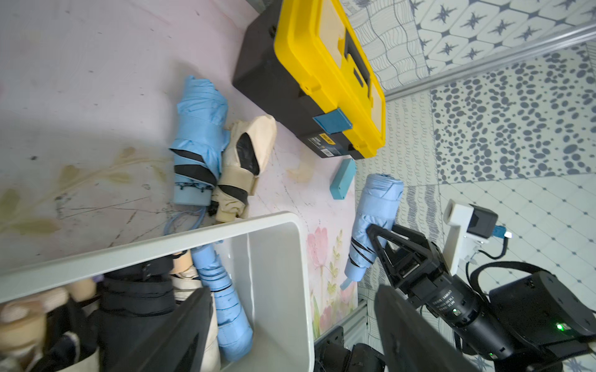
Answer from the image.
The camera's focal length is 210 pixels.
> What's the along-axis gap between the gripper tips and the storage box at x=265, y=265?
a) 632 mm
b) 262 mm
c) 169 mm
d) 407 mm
c
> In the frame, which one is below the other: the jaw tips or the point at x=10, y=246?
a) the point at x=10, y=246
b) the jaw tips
b
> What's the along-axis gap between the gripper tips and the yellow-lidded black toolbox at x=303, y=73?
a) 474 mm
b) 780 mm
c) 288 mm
c
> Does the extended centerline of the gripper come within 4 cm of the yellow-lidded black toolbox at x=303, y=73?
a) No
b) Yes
a
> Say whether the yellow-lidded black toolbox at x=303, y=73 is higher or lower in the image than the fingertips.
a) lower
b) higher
b
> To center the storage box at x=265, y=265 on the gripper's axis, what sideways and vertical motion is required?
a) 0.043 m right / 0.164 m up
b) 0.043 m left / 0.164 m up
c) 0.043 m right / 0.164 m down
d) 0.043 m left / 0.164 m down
d
